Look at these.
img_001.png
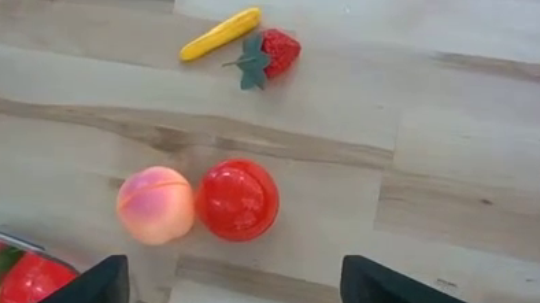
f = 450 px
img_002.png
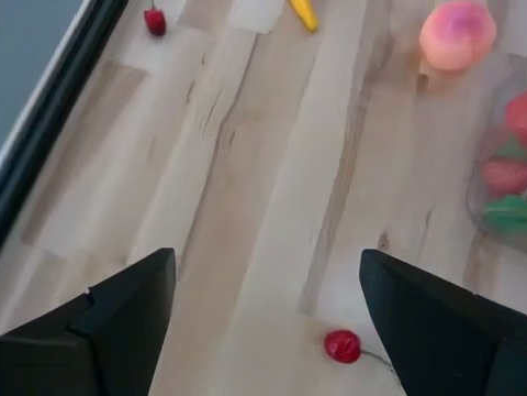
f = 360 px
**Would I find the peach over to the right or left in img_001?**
left

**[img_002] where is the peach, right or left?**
right

